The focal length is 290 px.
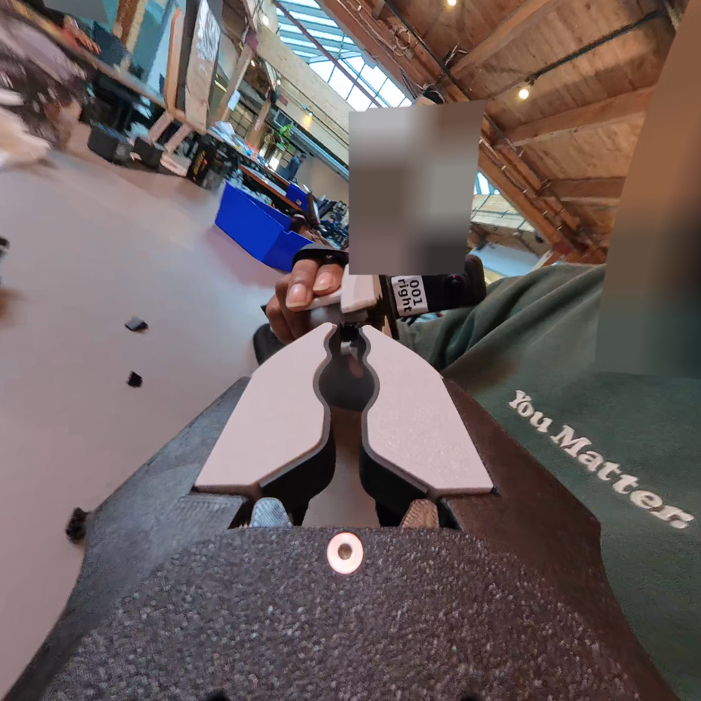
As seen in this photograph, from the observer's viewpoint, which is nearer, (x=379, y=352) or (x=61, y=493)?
(x=379, y=352)

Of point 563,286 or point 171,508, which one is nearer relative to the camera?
point 171,508

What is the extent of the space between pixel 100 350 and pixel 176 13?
3.544 ft

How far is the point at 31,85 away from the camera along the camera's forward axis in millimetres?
405

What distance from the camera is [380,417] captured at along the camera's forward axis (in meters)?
0.08

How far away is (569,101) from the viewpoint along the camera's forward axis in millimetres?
3321

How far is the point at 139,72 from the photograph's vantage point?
412.9 cm

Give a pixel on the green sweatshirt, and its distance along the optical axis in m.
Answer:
(569,379), 0.229 m

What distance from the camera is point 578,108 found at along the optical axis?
131.42 inches

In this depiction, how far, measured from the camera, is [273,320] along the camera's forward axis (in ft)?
0.80

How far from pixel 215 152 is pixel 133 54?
5.24m

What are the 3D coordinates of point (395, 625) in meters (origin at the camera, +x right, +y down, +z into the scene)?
(0.006, 0.039, 0.041)

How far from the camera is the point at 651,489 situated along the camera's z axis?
0.532ft

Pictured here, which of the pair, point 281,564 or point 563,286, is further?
point 563,286

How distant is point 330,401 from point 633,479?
0.846 ft

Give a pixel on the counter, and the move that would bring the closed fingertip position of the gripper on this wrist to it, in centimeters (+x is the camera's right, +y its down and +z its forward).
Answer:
(95, 265), offset (-25.4, -7.5, 15.0)

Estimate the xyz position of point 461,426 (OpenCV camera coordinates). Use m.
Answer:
(0.030, 0.020, 0.078)

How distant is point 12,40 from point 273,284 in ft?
1.41

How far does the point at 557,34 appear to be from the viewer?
2776mm
